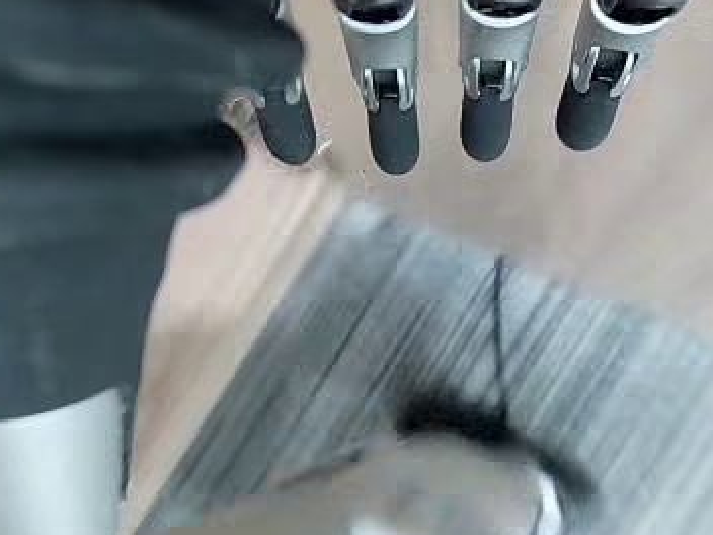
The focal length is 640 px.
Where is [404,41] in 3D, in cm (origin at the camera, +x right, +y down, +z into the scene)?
(1.1, -5.1, 14.7)

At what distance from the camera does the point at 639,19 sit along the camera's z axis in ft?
0.40

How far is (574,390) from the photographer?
2.055 feet

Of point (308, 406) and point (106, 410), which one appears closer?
point (106, 410)

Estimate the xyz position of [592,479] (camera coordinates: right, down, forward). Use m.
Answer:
(0.231, 0.208, 0.615)

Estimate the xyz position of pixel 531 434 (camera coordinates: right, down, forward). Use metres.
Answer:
(0.174, 0.167, 0.627)

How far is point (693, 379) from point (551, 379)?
0.441 ft

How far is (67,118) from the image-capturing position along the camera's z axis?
0.165ft

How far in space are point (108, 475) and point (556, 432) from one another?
613 mm

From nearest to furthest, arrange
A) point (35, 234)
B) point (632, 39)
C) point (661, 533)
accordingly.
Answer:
point (35, 234) → point (632, 39) → point (661, 533)

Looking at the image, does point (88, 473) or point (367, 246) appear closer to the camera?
point (88, 473)

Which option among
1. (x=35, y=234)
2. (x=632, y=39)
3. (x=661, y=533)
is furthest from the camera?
(x=661, y=533)

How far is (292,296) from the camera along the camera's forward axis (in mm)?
663

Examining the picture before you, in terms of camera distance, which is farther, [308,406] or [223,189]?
[308,406]

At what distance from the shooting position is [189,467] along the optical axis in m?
0.66

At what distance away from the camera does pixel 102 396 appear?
66 millimetres

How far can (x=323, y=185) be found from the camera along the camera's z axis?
595mm

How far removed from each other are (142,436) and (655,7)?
57.1 centimetres

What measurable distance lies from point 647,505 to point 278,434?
370 millimetres

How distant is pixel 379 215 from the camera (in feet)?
2.18

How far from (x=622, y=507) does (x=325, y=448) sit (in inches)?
11.76

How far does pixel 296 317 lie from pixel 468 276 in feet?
0.60

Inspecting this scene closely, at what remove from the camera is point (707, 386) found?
0.61 meters
